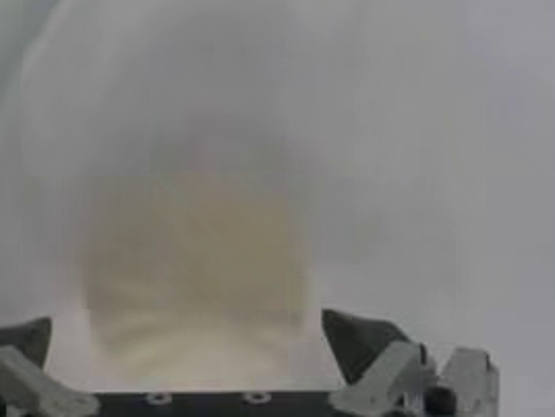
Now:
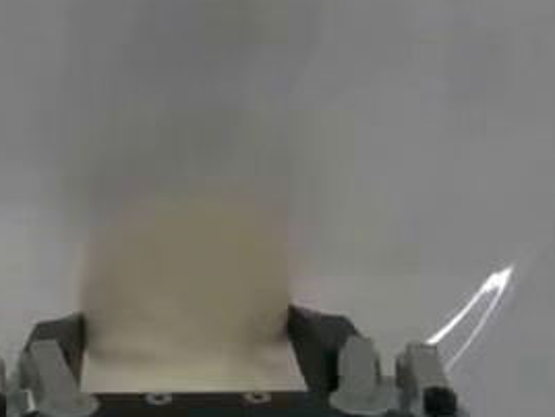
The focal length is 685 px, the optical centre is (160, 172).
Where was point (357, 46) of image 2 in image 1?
[531, 266]
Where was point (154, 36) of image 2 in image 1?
[362, 252]
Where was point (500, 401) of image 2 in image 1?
out of view
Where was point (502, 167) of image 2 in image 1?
out of view
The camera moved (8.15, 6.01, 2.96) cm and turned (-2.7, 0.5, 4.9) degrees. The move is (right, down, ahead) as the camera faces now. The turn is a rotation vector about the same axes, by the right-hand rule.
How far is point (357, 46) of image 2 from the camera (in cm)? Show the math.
In image 1: (531, 266)
Lens distortion: small
With the camera's turn undone = (531, 266) rotated by (2.7, -0.5, -4.9) degrees = (527, 202)
Parallax in x = 527 - 357 = 170 px
Pixels from centre = 527 - 160 = 367 px
Depth = (focal length * move right - pixels from centre * move ahead) / parallax = (685 * 8.15 - 367 * 2.96) / 170 = (5582.75 - 1086.32) / 170 = 4496.43 / 170 = 26.4 cm
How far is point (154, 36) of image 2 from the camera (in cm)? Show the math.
In image 1: (362, 252)
Lens distortion: small
With the camera's turn undone = (362, 252) rotated by (2.7, -0.5, -4.9) degrees = (359, 202)
Parallax in x = 359 - 154 = 205 px
Pixels from centre = 359 - 160 = 199 px
Depth = (focal length * move right - pixels from centre * move ahead) / parallax = (685 * 8.15 - 199 * 2.96) / 205 = (5582.75 - 589.04) / 205 = 4993.71 / 205 = 24.4 cm
